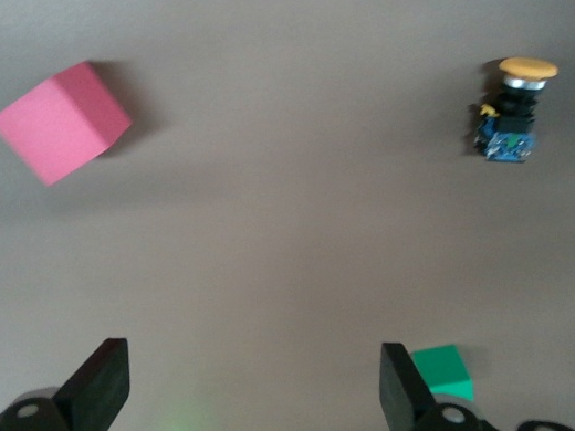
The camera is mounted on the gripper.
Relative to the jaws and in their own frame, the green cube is 18.4 centimeters to the right, 14.2 centimeters down and 28.9 centimeters forward.
